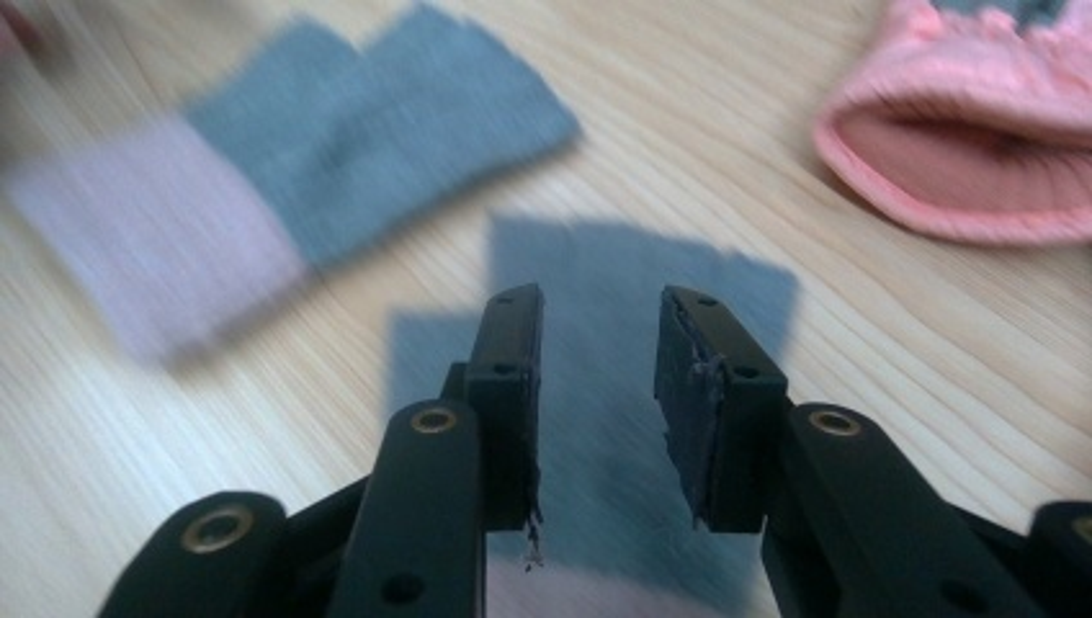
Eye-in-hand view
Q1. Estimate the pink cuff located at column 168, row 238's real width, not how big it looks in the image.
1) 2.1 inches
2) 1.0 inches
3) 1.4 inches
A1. 1

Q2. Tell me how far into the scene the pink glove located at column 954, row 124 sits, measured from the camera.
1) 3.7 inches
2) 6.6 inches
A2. 2

